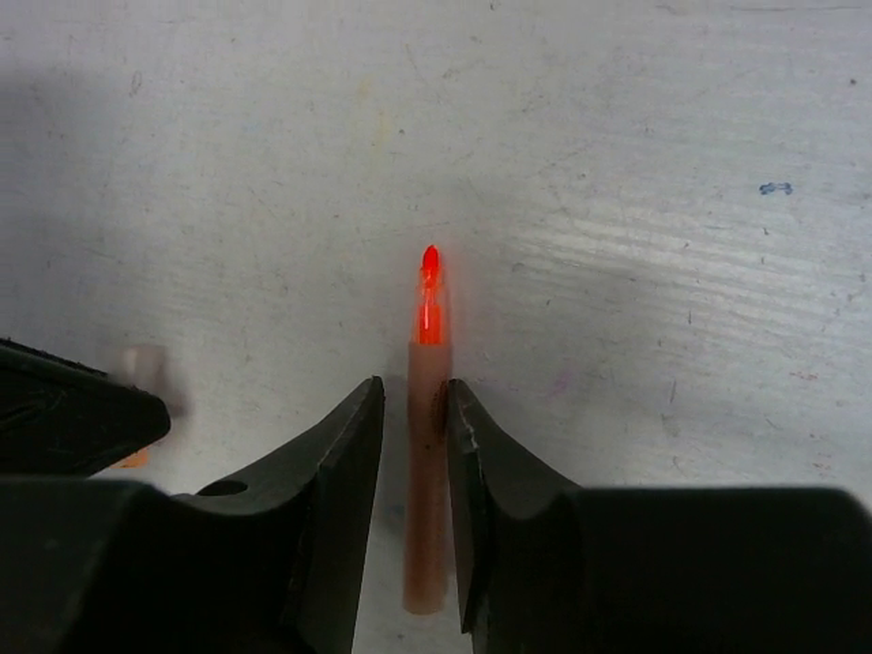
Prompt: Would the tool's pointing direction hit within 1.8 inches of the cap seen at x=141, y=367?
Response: no

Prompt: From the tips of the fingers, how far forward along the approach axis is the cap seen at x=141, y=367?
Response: 2.4 centimetres

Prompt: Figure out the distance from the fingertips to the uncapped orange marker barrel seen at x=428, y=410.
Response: 0.7 centimetres

